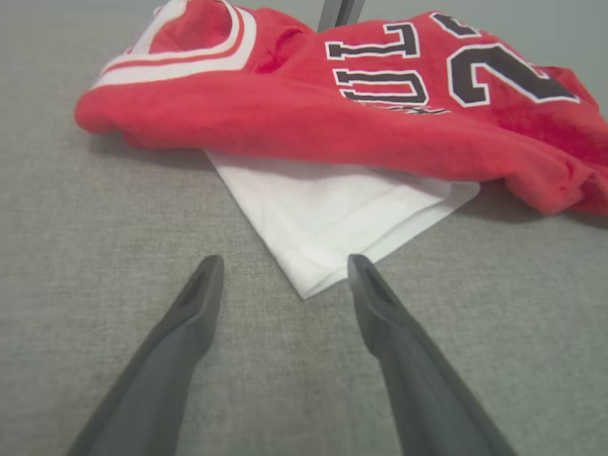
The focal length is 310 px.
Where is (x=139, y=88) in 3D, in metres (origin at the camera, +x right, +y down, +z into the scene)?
(-0.066, -0.056, 0.122)

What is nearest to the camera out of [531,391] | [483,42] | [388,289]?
[388,289]

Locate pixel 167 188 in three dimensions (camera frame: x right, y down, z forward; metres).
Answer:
(-0.057, -0.016, 0.128)

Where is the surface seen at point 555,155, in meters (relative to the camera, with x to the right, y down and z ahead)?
(0.125, -0.036, 0.157)

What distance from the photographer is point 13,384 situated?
0.261 ft

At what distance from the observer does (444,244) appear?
146 mm

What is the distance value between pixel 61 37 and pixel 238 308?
228 millimetres

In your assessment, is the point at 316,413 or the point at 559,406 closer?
the point at 316,413

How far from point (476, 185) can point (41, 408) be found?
19.5 centimetres

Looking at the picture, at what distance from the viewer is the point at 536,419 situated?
0.369ft

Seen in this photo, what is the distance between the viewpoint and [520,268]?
0.15 metres

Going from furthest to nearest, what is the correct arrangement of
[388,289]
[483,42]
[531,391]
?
[483,42]
[531,391]
[388,289]

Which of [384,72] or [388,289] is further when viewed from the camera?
[384,72]

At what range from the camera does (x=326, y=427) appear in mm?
94

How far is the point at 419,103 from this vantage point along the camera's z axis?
202 millimetres

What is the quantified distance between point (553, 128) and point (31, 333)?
0.875 ft

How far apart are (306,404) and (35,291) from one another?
9.1 cm

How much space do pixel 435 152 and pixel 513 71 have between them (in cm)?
11.7

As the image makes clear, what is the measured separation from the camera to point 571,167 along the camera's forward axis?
159mm

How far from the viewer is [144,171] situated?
0.431 ft

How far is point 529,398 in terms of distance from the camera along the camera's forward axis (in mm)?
116

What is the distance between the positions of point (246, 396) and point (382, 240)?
78 mm
